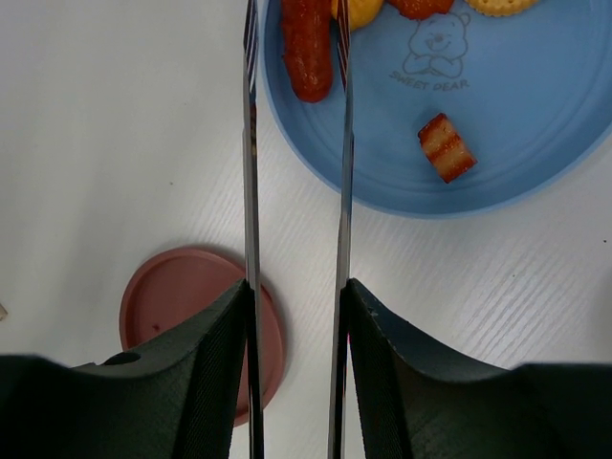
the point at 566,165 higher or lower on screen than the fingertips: higher
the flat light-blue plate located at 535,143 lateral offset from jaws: right: 13.3cm
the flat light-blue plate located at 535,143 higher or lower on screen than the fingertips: higher
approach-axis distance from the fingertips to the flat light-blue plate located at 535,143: 9.1cm
